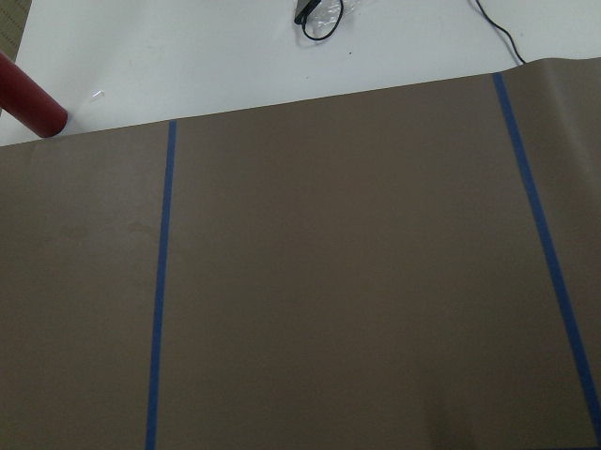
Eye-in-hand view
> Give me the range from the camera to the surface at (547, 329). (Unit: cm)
40 centimetres
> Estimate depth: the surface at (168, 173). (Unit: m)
0.54 metres
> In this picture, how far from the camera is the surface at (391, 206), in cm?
47 centimetres
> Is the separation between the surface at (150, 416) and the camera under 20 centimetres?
No
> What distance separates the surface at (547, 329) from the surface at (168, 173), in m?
0.44 metres
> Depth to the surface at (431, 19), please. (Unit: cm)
69 centimetres
